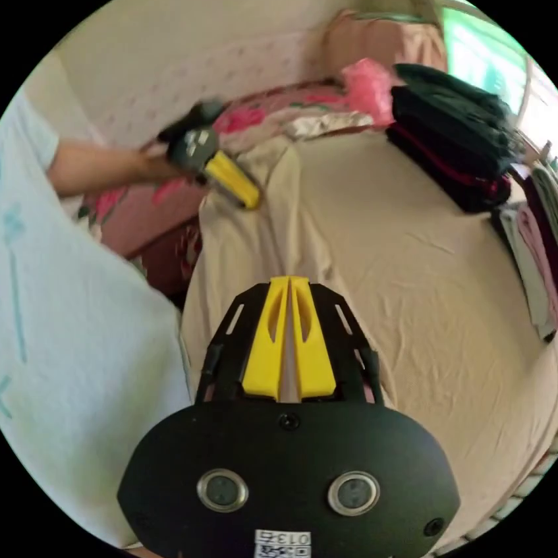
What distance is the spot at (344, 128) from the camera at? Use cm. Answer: About 50.1 cm.
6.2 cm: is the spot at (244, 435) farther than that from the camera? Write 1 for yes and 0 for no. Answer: 0
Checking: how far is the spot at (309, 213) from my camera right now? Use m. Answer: It's roughly 0.342 m from the lens.
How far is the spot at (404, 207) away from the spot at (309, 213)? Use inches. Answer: I'd say 8.7 in.
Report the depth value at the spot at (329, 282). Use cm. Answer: 29.1 cm.
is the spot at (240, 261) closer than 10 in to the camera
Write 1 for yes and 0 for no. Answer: 0
